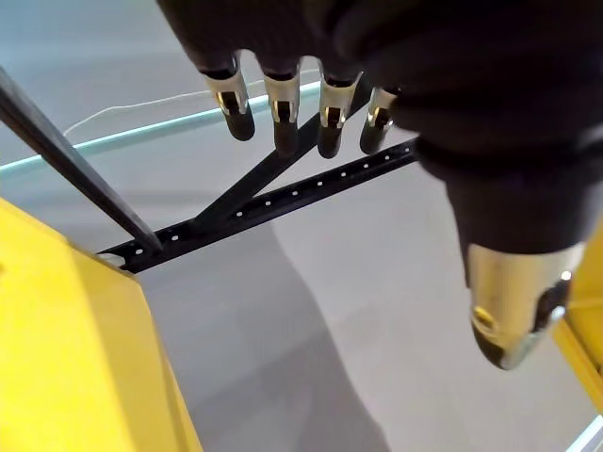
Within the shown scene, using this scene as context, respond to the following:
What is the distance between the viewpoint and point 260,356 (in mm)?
704

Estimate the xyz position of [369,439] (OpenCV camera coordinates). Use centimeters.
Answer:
(14.3, 45.5, 68.5)

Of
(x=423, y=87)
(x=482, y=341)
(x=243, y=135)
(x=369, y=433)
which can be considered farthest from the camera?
(x=369, y=433)

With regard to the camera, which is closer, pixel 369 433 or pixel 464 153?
pixel 464 153

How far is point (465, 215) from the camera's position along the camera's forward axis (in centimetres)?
6.4

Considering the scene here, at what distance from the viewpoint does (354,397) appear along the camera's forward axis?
707 mm

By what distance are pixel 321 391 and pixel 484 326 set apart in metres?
0.703

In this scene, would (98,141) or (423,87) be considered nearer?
(423,87)

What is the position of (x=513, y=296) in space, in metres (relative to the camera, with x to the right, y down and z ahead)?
(0.049, 0.013, 0.070)

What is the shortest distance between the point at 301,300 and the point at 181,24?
714mm

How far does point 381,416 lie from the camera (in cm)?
70.2

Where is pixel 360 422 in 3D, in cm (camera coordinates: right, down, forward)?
(12.2, 42.1, 69.4)

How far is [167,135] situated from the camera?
2.951 ft

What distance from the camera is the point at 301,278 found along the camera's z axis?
768 millimetres

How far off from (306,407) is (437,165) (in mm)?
743

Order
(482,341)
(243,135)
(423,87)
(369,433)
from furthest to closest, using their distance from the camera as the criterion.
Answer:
(369,433), (243,135), (482,341), (423,87)

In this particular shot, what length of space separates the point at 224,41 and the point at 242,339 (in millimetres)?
712

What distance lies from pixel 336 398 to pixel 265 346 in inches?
8.27

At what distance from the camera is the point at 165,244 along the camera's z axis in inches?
20.72

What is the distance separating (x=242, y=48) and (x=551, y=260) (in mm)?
82

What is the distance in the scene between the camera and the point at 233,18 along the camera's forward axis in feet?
0.204

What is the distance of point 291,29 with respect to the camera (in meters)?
0.060

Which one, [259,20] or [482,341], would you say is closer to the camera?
[259,20]
